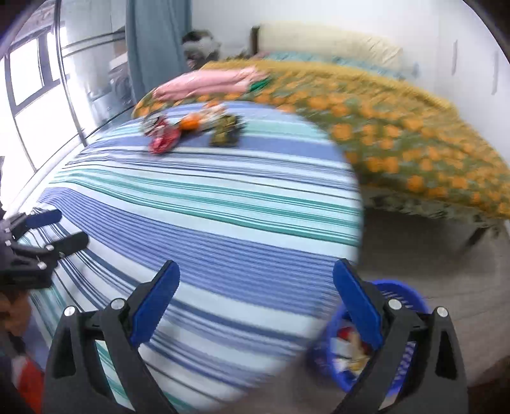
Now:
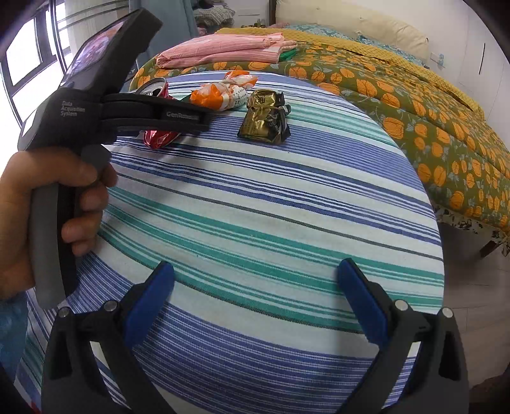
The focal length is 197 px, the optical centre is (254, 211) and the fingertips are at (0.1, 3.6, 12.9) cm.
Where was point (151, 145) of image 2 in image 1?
[155, 151]
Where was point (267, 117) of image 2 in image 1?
[226, 131]
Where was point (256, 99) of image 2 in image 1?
[221, 120]
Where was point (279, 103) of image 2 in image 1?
[237, 122]
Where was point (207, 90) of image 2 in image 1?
[191, 117]
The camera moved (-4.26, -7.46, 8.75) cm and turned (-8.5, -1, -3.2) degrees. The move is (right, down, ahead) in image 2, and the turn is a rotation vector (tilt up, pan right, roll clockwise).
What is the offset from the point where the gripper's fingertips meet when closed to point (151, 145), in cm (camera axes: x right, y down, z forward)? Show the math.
In image 1: (155, 151)
Lens distortion: too large to triangulate
Estimated depth ≈ 17.1 cm
Right of the camera ≈ -10.4 cm
Down from the camera ≈ -6.6 cm
Offset = (right, down, depth) - fingertips = (-10.4, -6.6, 17.1) - (0.1, 3.6, 12.9) = (-10.5, -10.2, 4.2) cm
Between the fingers? no
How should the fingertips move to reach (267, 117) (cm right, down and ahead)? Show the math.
In image 1: (226, 131)
Lens distortion: too large to triangulate
Estimated depth ≈ 17.6 cm
Right of the camera ≈ 1.3 cm
Down from the camera ≈ -9.1 cm
Offset = (right, down, depth) - fingertips = (1.3, -9.1, 17.6) - (0.1, 3.6, 12.9) = (1.2, -12.7, 4.7) cm
Between the fingers? no
